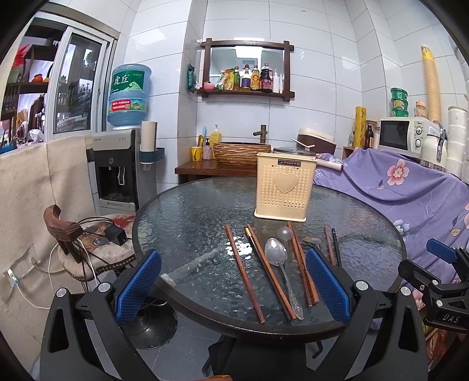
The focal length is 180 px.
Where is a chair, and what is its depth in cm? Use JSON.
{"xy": [97, 243], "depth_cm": 43.1}
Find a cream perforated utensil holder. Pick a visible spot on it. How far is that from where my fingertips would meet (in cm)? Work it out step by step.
Where the fingertips would meet: pixel (234, 243), depth ≈ 13.1 cm
Cream perforated utensil holder: pixel (284, 186), depth ≈ 41.2 cm
Forward = object depth - fingertip depth = 41.2 - 13.1 = 28.1 cm
Right of the fingertips ≈ 11.9 cm
Down from the fingertips ≈ -5.9 cm
Total distance = √(forward² + right² + down²) = √(28.1² + 11.9² + (-5.9)²) = 31.1 cm
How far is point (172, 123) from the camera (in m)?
1.028
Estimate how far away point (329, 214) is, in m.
0.487
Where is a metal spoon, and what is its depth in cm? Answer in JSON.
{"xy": [277, 253], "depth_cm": 28.7}
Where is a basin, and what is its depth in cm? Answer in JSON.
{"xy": [242, 152], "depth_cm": 103.1}
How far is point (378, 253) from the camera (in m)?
0.287
